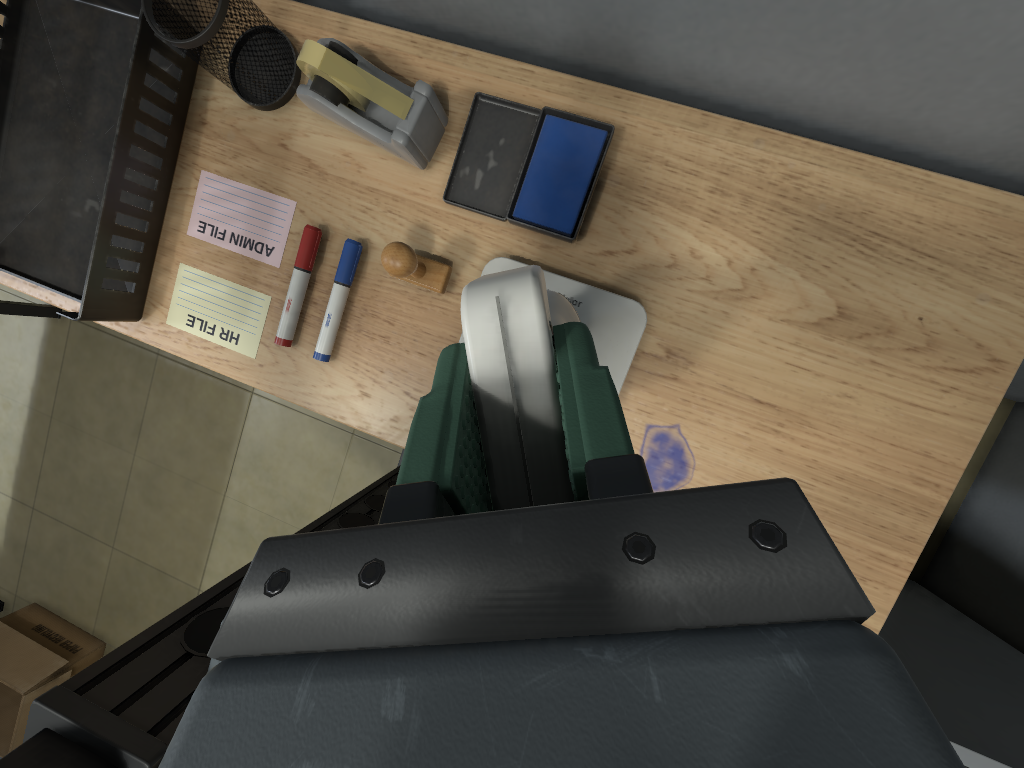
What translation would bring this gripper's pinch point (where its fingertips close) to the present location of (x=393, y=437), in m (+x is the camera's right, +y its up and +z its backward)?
(-0.137, -0.062, -0.310)

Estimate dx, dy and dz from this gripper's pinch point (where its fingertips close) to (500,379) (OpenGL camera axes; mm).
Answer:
(-7, -1, 25)

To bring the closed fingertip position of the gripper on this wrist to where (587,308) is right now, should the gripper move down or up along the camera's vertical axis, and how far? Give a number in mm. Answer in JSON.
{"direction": "up", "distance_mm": 71}

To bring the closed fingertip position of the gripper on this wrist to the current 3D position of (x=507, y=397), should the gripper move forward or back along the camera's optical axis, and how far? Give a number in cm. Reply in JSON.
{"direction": "back", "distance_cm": 2.5}

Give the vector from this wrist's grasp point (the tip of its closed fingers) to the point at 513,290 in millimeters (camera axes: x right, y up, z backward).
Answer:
(-3, 23, 24)

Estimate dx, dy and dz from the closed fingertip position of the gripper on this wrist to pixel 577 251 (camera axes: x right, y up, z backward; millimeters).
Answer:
(62, 131, -264)

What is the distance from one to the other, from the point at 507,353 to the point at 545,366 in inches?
0.42

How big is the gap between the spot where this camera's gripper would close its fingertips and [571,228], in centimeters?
29.5

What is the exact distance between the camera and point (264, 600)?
0.066 meters

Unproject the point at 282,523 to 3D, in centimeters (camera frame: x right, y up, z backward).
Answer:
(-81.8, -49.7, -139.5)

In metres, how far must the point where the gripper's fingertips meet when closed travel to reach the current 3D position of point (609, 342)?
0.267

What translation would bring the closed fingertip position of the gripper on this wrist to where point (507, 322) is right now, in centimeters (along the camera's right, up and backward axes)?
(-0.5, 1.4, 2.6)

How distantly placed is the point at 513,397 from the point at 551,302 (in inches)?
5.85

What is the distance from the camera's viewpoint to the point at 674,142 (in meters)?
0.373

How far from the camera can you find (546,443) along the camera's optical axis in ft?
0.343

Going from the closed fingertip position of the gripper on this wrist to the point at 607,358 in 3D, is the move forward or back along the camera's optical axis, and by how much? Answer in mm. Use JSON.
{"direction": "forward", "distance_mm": 250}

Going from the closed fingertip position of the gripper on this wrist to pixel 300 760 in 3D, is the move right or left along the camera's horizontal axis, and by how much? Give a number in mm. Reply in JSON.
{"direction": "left", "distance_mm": 30}

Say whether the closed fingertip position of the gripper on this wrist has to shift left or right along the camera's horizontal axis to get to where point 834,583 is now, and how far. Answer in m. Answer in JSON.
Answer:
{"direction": "right", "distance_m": 0.037}

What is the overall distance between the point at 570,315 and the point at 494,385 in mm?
151

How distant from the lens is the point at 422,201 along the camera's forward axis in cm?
41.6
